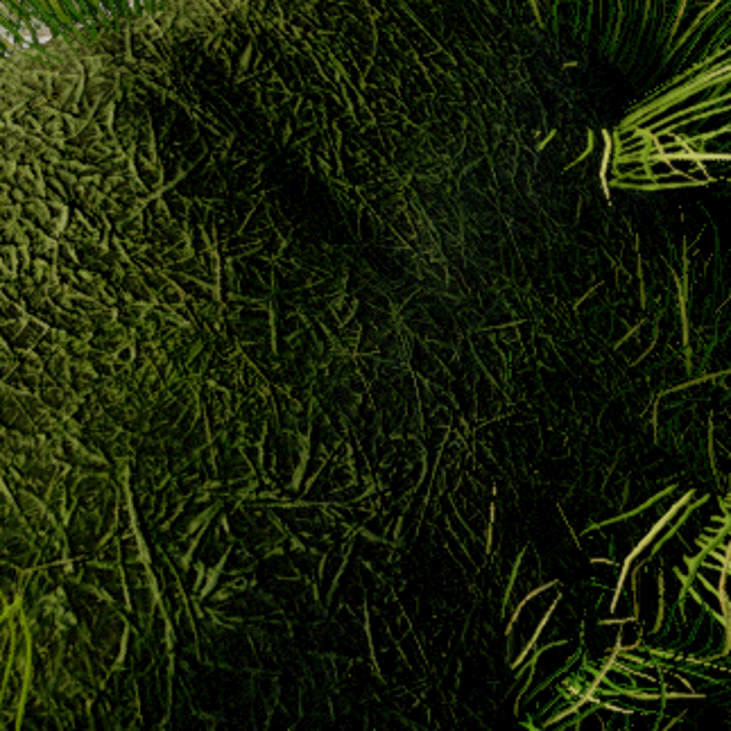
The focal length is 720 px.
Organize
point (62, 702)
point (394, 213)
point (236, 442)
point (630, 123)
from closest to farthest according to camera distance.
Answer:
point (62, 702), point (236, 442), point (394, 213), point (630, 123)

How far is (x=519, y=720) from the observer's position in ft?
5.62

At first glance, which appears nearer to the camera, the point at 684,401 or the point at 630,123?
the point at 684,401

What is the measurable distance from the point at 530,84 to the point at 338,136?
820 millimetres

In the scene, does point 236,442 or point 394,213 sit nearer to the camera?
point 236,442

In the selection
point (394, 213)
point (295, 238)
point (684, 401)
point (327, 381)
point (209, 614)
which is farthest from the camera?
point (684, 401)

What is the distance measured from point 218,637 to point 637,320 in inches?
61.3

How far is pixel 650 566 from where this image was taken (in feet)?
6.55

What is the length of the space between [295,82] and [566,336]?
1037 mm

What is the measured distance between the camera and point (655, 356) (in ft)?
7.42

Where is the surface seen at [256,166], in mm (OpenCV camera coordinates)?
(-286, -517, 1826)

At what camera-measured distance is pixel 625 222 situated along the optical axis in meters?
2.43

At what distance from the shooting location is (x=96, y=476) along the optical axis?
142 centimetres

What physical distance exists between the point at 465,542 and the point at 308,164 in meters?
1.02

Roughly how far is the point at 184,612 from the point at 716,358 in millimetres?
1807

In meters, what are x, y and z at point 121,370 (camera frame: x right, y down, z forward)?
(-0.54, 0.01, 1.52)

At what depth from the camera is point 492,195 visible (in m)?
2.14

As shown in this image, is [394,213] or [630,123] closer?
[394,213]

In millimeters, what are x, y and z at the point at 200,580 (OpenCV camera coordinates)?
(-328, 416, 1407)

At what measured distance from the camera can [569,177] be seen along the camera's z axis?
93.2 inches

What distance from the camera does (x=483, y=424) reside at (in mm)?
1827

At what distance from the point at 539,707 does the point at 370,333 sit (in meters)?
0.93

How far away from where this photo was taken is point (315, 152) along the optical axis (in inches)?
74.9
